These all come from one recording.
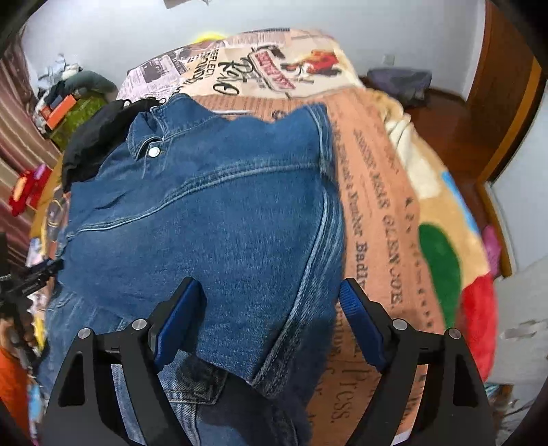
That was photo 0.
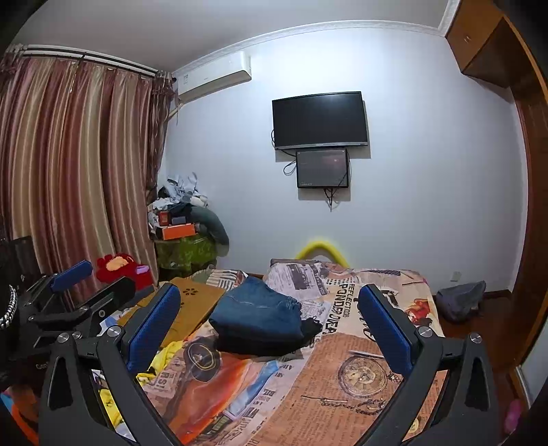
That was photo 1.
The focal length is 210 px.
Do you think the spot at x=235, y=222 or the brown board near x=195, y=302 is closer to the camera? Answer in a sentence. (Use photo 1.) The spot at x=235, y=222 and the brown board near x=195, y=302 differ in depth, and the closer of them is the brown board near x=195, y=302.
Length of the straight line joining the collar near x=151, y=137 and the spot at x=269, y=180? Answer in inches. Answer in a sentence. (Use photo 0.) Going straight from the collar near x=151, y=137 to the spot at x=269, y=180 covers 9.6 in.
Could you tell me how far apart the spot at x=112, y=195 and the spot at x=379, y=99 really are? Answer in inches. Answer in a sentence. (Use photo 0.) The spot at x=112, y=195 and the spot at x=379, y=99 are 17.5 in apart.
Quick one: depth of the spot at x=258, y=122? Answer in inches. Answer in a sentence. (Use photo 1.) The depth of the spot at x=258, y=122 is 65.6 in.
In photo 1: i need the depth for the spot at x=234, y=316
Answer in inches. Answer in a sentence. The depth at the spot at x=234, y=316 is 20.1 in.
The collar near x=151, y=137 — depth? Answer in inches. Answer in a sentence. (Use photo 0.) The estimated depth of the collar near x=151, y=137 from the camera is 10.3 in.
